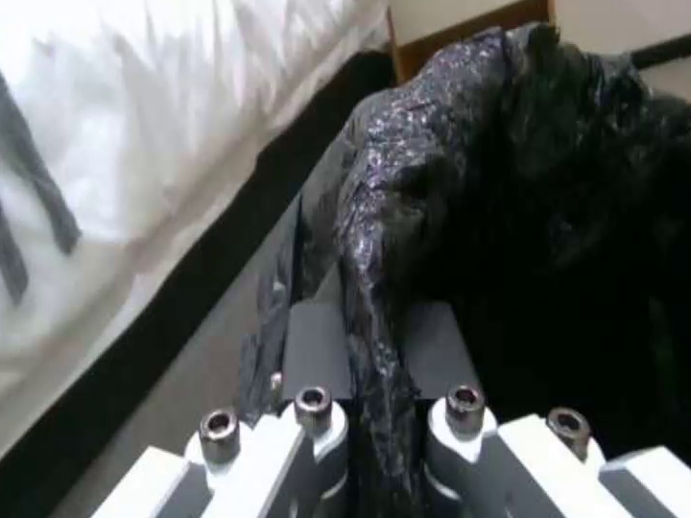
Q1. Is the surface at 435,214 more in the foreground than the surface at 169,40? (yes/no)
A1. Yes.

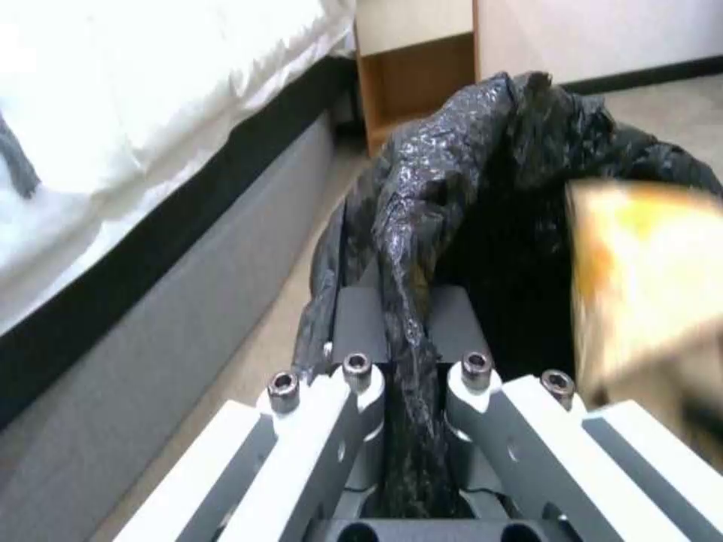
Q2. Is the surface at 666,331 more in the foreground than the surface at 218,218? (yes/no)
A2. Yes.

